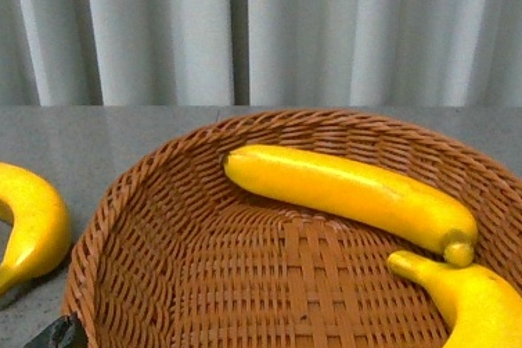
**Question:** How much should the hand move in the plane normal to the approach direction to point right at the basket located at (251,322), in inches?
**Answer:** Left 0.2 in, down 5.8 in

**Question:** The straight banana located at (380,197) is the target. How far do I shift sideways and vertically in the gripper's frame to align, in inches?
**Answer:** Right 3.1 in, down 4.4 in

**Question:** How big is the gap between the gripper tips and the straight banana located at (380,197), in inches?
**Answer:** About 10.9 in

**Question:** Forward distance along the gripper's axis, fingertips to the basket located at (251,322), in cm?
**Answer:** About 16.2 cm

